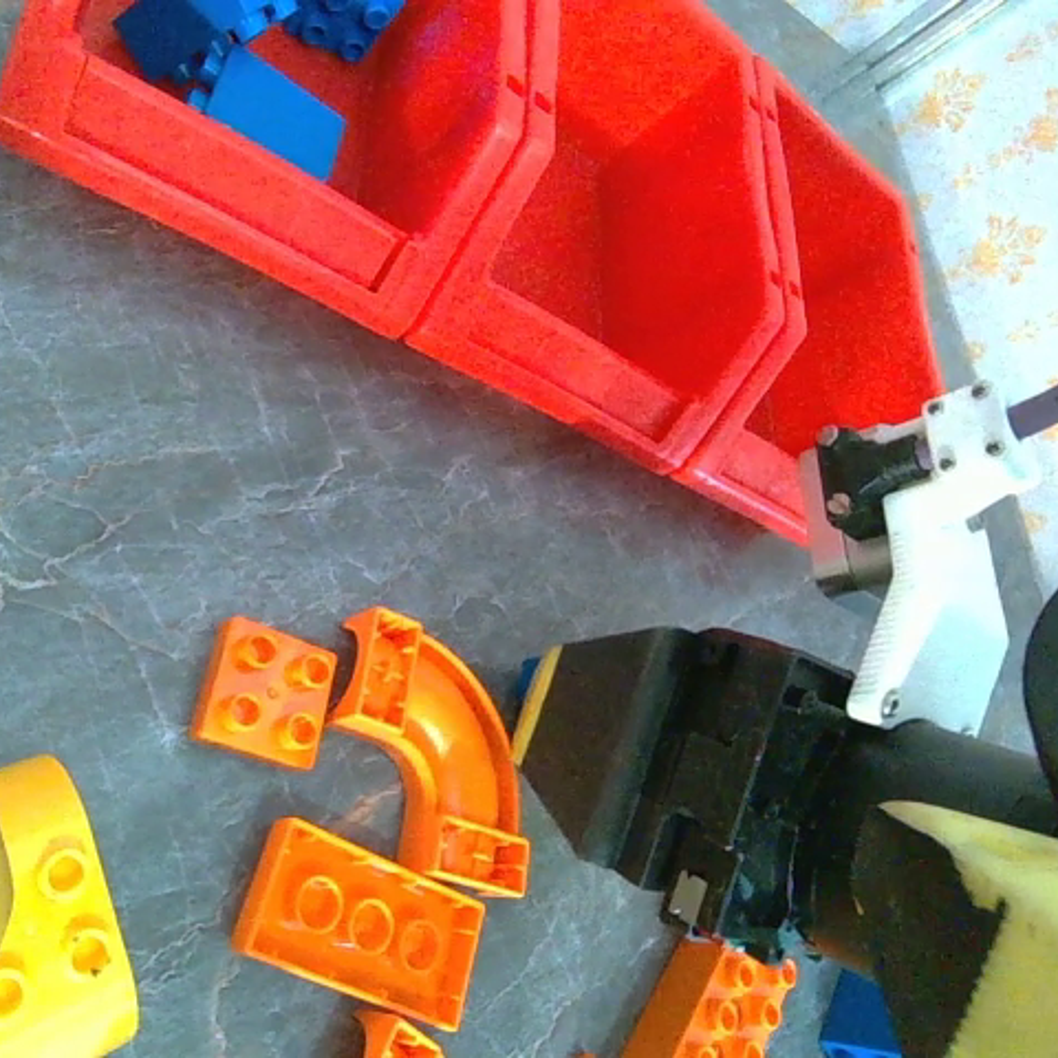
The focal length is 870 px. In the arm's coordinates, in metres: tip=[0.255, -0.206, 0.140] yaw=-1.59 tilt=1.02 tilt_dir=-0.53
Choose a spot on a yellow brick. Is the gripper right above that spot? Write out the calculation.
Yellow brick: at (51, 904)
Going straight down, the gripper lands at: (95, 868)
Offset right in the picture ≈ -0.008 m
Offset up in the picture ≈ -0.006 m
Picture right, in the arm's axes = (cos(yaw), sin(yaw)) = (cos(-1.59), sin(-1.59)) = (-0.019, -1.000)
Picture up, in the arm's axes = (-sin(yaw), cos(yaw)) = (1.000, -0.019)
Move = offset right · picture right + offset up · picture up = -0.008 · (-0.019, -1.000) + (-0.006) · (1.000, -0.019) = (-0.006, 0.008) m
Target = tip + move = (0.255, -0.206) + (-0.006, 0.008) = (0.249, -0.198) m
Length of the move = √((-0.006)² + 0.008²) = 0.010 m
Lined up (within 0.02 m)? 0.010 < 0.02, so yes
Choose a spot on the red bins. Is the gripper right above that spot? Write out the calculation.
Red bins: at (602, 378)
Going straight down, the gripper lands at: (95, 868)
Offset right in the picture ≈ 0.140 m
Offset up in the picture ≈ 0.153 m
Picture right, in the arm's axes = (cos(yaw), sin(yaw)) = (cos(-1.59), sin(-1.59)) = (-0.019, -1.000)
Picture up, in the arm's axes = (-sin(yaw), cos(yaw)) = (1.000, -0.019)
Move = offset right · picture right + offset up · picture up = 0.140 · (-0.019, -1.000) + 0.153 · (1.000, -0.019) = (0.150, -0.143) m
Target = tip + move = (0.255, -0.206) + (0.150, -0.143) = (0.405, -0.349) m
Length of the move = √(0.150² + (-0.143)²) = 0.207 m
Lined up (within 0.02 m)? 0.207 ≥ 0.02, so no
